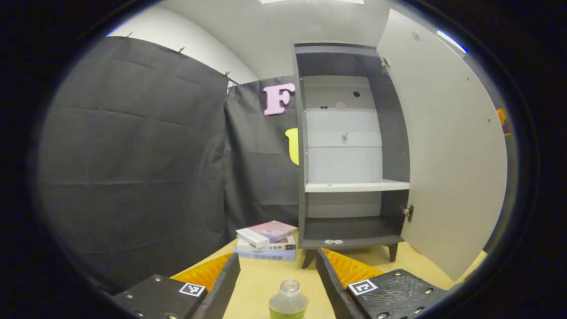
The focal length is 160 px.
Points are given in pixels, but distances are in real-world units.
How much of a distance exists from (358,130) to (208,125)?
38.36 inches

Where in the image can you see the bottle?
(288, 306)

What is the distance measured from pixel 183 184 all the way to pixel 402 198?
41.60 inches

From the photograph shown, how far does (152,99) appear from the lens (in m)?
0.61

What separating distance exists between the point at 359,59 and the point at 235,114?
100.4cm

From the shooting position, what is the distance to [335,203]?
661 mm

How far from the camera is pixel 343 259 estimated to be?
0.10 m

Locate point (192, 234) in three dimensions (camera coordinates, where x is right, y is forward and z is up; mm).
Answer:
(-552, 767, -514)

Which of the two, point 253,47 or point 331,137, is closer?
point 331,137

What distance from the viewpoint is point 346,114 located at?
2.319 ft

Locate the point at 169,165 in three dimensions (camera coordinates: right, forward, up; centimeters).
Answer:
(-62.7, 72.5, -3.0)

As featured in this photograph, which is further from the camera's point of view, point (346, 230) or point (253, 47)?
point (253, 47)

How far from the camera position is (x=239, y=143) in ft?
3.67

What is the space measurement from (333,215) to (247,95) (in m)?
1.23

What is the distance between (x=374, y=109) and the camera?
2.225 ft

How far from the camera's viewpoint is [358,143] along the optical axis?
681 mm

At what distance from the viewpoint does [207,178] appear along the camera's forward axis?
0.97 m

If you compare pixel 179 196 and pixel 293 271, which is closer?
pixel 293 271
